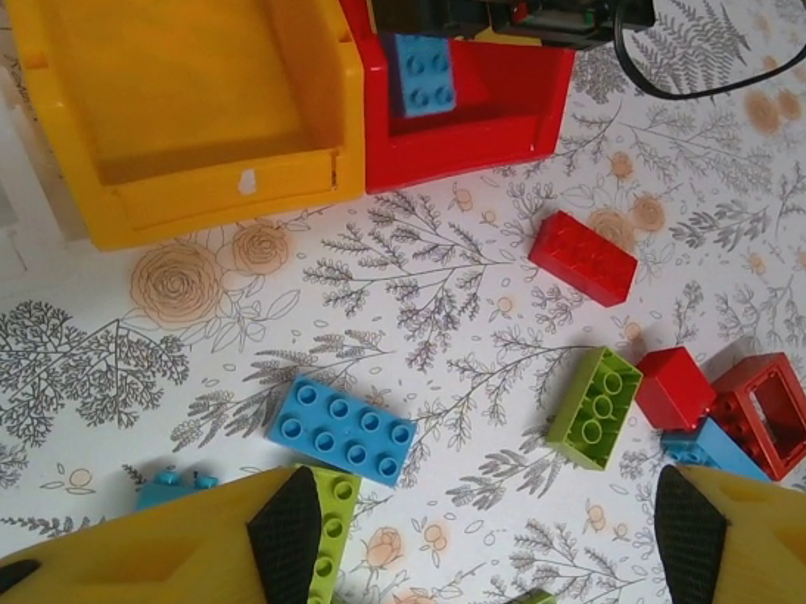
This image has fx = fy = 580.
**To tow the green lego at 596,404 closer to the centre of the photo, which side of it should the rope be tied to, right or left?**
Left.

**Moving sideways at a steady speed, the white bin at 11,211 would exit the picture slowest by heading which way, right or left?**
Right.

